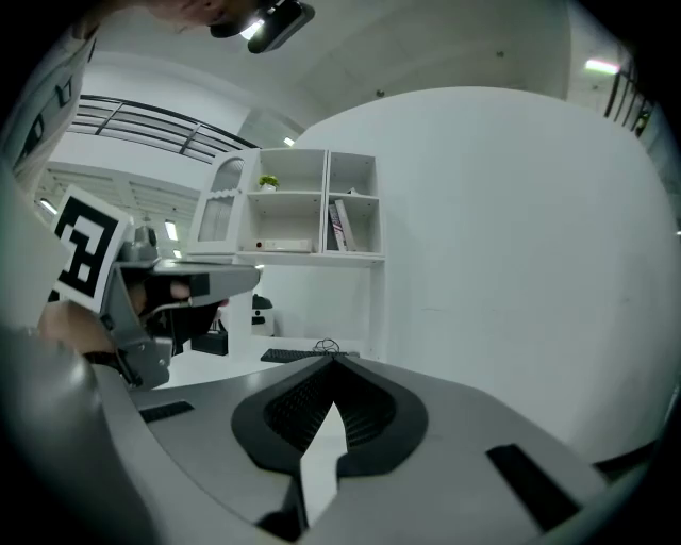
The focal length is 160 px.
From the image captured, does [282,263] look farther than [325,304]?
No

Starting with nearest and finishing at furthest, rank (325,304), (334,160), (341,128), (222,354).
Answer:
(222,354) → (334,160) → (325,304) → (341,128)

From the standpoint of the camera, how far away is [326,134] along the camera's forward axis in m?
1.585

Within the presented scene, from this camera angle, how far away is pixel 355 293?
41.00 inches

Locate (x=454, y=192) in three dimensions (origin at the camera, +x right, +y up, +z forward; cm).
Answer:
(62.1, 45.3, 68.6)

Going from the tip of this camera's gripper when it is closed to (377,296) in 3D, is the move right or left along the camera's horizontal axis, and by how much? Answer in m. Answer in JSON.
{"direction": "right", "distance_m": 0.197}

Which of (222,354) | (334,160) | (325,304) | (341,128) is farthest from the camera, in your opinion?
(341,128)

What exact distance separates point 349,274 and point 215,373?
35.98 inches

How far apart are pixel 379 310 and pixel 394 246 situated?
0.409m

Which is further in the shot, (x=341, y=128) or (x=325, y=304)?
(x=341, y=128)

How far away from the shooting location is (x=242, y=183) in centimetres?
66.9

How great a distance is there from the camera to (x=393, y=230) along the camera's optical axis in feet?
3.055

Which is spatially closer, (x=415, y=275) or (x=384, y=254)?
(x=384, y=254)

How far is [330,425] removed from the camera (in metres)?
0.322

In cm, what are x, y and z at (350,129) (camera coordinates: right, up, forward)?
(12.4, 149.6, 128.5)

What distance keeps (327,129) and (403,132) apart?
48.25 inches

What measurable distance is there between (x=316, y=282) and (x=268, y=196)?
0.755m

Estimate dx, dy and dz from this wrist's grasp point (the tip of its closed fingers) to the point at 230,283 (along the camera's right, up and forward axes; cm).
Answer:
(-8.6, 4.7, 1.7)

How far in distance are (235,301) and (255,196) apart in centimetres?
51.9

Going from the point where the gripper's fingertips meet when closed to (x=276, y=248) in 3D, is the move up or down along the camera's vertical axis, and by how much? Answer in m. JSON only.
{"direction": "up", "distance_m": 0.174}

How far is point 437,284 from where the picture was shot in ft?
2.410

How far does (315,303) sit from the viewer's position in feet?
4.169

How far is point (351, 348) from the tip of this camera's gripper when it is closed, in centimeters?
82.4

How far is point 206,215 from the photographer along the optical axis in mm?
644

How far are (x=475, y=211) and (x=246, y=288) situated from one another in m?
0.962

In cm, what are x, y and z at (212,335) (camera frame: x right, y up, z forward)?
(-59.8, -27.9, 62.2)

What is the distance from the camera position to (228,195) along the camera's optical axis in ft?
2.147
